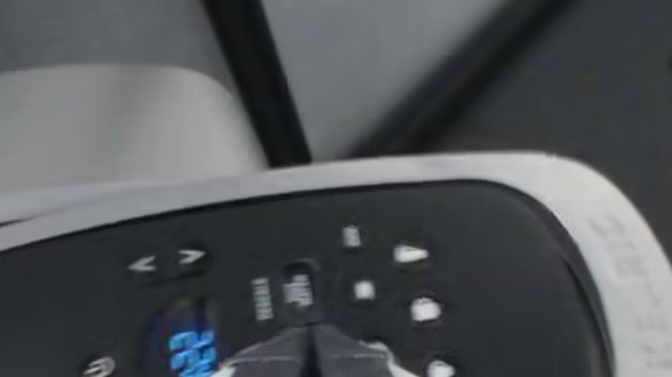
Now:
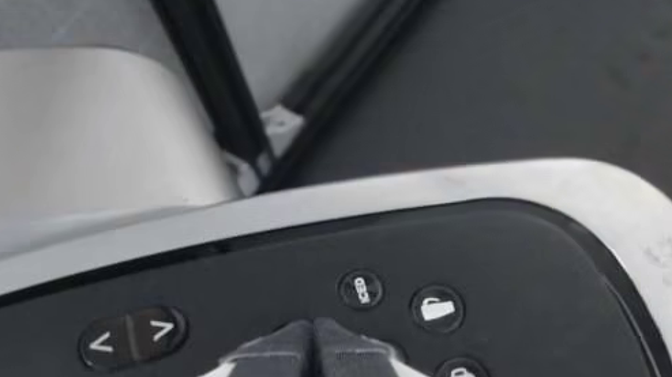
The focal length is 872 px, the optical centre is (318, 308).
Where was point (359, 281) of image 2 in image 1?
[351, 230]
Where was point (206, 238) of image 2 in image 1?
[235, 196]
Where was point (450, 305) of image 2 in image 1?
[424, 252]
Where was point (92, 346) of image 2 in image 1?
[137, 266]
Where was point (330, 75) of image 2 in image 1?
[384, 153]
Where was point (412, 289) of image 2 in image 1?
[394, 238]
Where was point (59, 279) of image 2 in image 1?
[118, 220]
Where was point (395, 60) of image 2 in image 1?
[445, 144]
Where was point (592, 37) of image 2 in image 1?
[626, 129]
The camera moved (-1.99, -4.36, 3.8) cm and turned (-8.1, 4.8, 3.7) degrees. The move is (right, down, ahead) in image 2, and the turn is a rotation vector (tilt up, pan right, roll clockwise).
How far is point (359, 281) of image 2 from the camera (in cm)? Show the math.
Match in image 1: (351, 230)
Lens distortion: small
Without the rotation = (351, 230) rotated by (8.1, -4.8, -3.7) degrees = (268, 104)
Parallax in y = 104 - 281 = -177 px
Pixels from centre = 104 - 308 = -204 px
Depth = (focal length · move down - pixels from centre · move ahead) / parallax = (872 · (-4.36) - (-204) · 3.8) / (-177) = (-3801.92 - (-775.2)) / (-177) = -3026.72 / (-177) = 17.1 cm
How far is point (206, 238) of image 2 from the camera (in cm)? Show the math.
Match in image 1: (235, 196)
Lens distortion: small
Without the rotation = (235, 196) rotated by (8.1, -4.8, -3.7) degrees = (145, 74)
Parallax in y = 74 - 238 = -164 px
Pixels from centre = 74 - 308 = -234 px
Depth = (focal length · move down - pixels from centre · move ahead) / parallax = (872 · (-4.36) - (-234) · 3.8) / (-164) = (-3801.92 - (-889.2)) / (-164) = -2912.72 / (-164) = 17.8 cm
